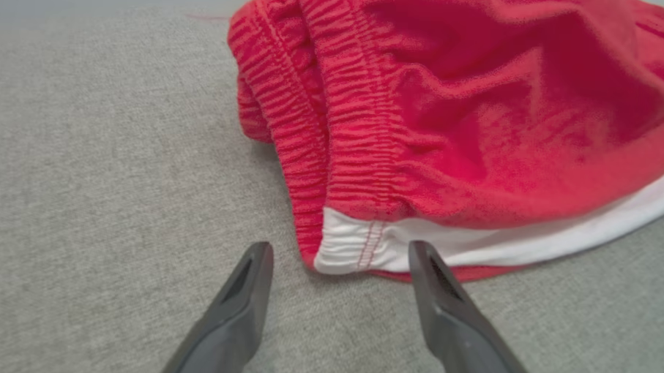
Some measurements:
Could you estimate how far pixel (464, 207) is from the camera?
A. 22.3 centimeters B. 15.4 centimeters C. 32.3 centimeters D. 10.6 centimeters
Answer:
D
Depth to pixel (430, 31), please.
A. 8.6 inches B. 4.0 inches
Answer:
B
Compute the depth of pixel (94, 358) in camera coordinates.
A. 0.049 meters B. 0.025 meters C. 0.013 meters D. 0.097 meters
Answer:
D
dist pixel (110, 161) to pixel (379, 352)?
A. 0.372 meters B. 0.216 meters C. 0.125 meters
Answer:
C
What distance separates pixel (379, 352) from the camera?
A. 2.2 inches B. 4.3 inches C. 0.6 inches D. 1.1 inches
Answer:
B
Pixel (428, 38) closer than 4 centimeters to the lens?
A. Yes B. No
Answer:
B
